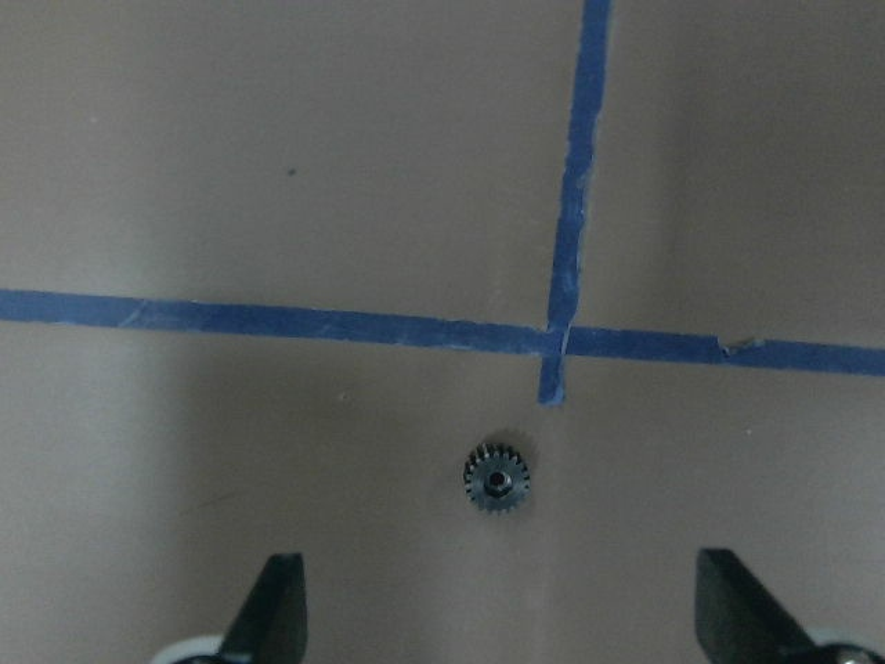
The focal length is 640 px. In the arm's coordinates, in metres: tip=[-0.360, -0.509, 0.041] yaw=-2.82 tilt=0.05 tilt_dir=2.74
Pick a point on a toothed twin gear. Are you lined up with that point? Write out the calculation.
Toothed twin gear: pixel (495, 471)
Where the gripper would land: (478, 488)
Error right in the picture ≈ 0.005 m
Error up in the picture ≈ 0.006 m
Picture right, in the arm's axes = (cos(yaw), sin(yaw)) = (cos(-2.82), sin(-2.82)) = (-0.949, -0.316)
Picture up, in the arm's axes = (-sin(yaw), cos(yaw)) = (0.316, -0.949)
Move = error right × picture right + error up × picture up = 0.005 × (-0.949, -0.316) + 0.006 × (0.316, -0.949) = (-0.003, -0.007) m
New position = tip + move = (-0.360, -0.509) + (-0.003, -0.007) = (-0.363, -0.516) m
Length of the move = √((-0.003)² + (-0.007)²) = 0.008 m
Lined up (within 0.02 m)? 0.008 < 0.02, so yes
